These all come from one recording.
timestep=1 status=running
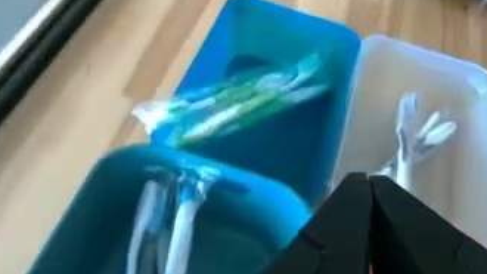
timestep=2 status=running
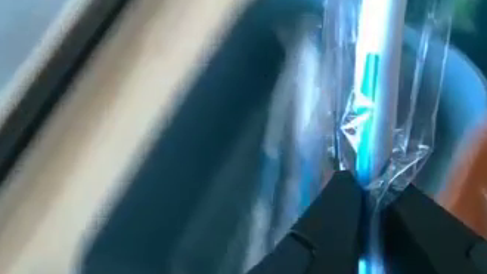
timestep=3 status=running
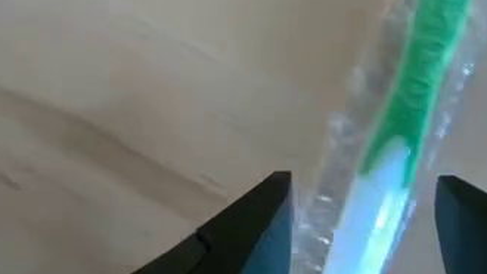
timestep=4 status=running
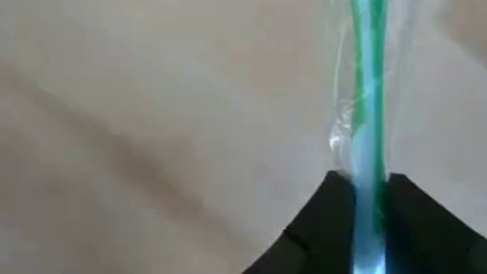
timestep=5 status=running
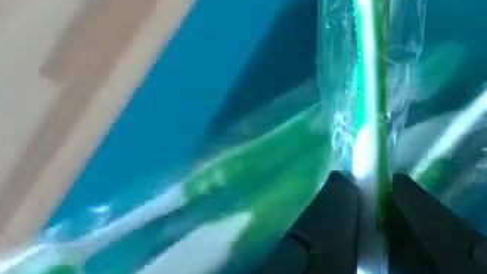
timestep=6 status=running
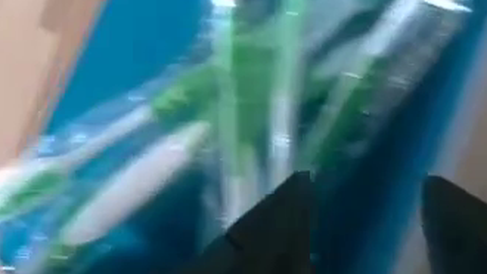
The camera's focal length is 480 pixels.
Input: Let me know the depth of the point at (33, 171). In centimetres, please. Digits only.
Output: 16.0
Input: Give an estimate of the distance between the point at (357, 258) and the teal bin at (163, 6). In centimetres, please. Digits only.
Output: 11.2
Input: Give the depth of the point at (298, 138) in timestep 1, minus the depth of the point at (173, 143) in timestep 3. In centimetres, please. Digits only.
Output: 30.4
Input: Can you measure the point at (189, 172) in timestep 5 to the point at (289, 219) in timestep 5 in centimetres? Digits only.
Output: 3.4
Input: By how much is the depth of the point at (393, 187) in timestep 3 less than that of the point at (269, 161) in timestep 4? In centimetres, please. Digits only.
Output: 2.2
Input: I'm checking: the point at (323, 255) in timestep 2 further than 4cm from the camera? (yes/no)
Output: yes
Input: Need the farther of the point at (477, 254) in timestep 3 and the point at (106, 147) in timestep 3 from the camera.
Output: point at (106, 147) in timestep 3
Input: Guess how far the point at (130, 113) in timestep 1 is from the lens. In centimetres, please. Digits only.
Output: 43.8
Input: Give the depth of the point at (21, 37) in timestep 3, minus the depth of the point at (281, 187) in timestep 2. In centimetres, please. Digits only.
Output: -14.3
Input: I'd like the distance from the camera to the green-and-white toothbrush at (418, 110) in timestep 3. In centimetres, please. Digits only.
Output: 11.4
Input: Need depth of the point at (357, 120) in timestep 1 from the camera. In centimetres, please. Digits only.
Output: 44.7
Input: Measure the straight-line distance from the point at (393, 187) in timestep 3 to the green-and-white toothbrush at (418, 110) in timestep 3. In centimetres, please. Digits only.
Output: 2.1
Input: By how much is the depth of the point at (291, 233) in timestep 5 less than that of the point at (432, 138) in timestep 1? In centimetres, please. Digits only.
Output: 33.5
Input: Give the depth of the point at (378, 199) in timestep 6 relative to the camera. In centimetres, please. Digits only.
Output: 16.7
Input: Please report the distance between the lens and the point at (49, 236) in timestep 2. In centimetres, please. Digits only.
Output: 34.5
